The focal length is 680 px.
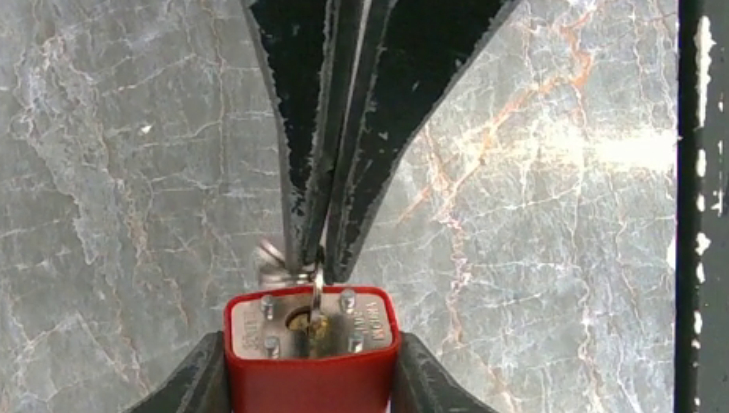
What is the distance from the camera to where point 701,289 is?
29.2cm

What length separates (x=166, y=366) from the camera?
0.906 feet

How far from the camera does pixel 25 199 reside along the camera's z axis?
0.916ft

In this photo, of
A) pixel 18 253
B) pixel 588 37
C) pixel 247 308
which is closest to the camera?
pixel 247 308

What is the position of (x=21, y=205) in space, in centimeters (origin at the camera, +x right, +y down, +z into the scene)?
(-14.5, -0.1, 27.9)

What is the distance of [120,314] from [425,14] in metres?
0.24

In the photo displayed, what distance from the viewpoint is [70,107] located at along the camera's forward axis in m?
0.28

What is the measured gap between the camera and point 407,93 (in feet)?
0.28

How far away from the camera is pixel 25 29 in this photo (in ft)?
0.94

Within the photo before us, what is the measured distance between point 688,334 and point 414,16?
0.26 metres

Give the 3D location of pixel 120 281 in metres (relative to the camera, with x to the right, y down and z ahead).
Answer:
(-0.103, 0.031, 0.278)

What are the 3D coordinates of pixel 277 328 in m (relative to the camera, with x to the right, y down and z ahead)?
(-0.017, 0.024, 0.130)

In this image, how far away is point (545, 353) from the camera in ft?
0.94

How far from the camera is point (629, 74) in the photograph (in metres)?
0.30

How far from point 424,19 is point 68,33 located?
253 mm

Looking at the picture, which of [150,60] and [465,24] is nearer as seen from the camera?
[465,24]

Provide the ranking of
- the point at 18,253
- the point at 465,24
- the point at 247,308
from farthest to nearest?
the point at 18,253
the point at 247,308
the point at 465,24

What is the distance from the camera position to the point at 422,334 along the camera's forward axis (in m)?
0.28

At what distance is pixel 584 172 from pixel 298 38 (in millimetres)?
233

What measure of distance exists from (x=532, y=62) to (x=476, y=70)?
24 mm

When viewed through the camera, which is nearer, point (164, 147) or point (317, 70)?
point (317, 70)

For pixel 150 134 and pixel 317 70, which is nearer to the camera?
pixel 317 70
